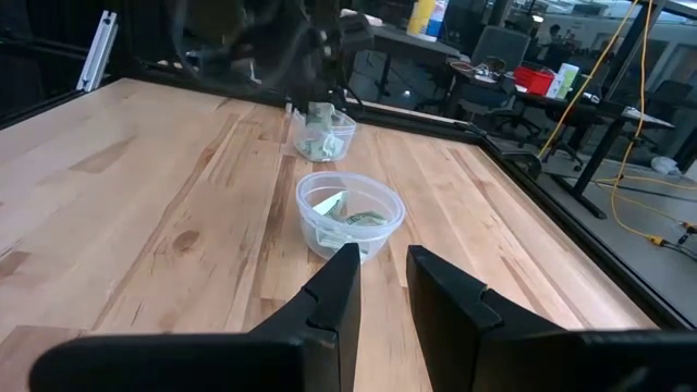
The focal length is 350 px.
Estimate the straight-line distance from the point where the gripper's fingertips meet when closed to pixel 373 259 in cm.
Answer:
25.3

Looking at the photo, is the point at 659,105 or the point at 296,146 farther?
the point at 659,105

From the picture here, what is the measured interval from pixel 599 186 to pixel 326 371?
3958 mm

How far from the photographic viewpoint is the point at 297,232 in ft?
1.21

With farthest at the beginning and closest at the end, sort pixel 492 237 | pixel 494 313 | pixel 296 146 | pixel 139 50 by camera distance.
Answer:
pixel 139 50 > pixel 296 146 > pixel 492 237 > pixel 494 313

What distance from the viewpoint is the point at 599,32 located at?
3369 mm

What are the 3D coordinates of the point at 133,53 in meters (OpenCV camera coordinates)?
(-0.416, -0.274, 0.666)

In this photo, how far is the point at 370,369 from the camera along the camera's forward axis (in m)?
0.25

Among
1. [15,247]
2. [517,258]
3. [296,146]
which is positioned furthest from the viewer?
[296,146]

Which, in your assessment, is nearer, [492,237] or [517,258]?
[517,258]

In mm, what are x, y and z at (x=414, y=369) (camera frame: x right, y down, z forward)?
(45, 125, 256)

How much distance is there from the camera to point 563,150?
348.7cm

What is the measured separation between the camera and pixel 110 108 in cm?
53.7

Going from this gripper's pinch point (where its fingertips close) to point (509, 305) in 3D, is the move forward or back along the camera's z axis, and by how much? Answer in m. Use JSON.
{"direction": "back", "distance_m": 0.041}

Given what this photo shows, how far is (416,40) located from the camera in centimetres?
120.6

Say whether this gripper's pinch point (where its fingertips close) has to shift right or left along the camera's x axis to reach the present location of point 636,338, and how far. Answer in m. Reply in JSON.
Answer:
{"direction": "right", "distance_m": 0.018}

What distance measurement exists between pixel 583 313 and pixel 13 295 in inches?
18.84

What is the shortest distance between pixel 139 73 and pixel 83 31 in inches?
7.64

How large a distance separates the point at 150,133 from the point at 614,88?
10.506 feet

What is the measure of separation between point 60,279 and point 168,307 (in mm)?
82

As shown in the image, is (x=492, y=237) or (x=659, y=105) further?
(x=659, y=105)

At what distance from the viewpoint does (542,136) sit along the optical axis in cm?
348.3

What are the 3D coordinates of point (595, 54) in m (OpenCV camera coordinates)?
(2.276, -1.341, 3.279)

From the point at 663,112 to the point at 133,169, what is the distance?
15.390 ft

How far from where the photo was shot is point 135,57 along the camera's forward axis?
2.209 ft

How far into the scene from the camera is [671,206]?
319.8cm

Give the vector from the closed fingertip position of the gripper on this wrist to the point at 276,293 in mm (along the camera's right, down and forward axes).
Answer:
(-73, 60, 181)
